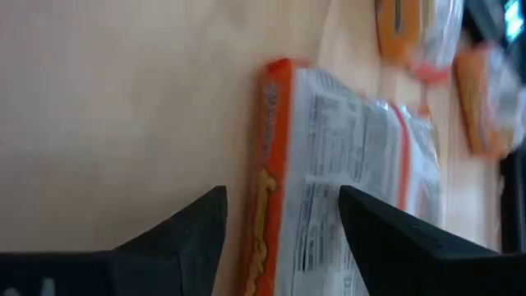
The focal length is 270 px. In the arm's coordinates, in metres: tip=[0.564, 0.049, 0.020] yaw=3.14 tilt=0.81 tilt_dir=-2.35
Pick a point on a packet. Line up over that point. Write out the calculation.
Packet: at (339, 139)
Spot straight below the gripper: (287, 194)
Error right in the image ~ 0.017 m
Error up in the image ~ 0.023 m
Image right, in the arm's axes = (cos(yaw), sin(yaw)) = (cos(3.14), sin(3.14)) = (-1.000, 0.002)
Image up, in the arm's axes = (-sin(yaw), cos(yaw)) = (-0.002, -1.000)
Move = error right * image right + error up * image up = 0.017 * (-1.000, 0.002) + 0.023 * (-0.002, -1.000) = (-0.017, -0.023) m
New position = tip + move = (0.564, 0.049) + (-0.017, -0.023) = (0.547, 0.026) m
Distance to move = sqrt((-0.017)**2 + (-0.023)**2) = 0.029 m
Lined up already (within 0.02 m)? 0.029 >= 0.02, so no
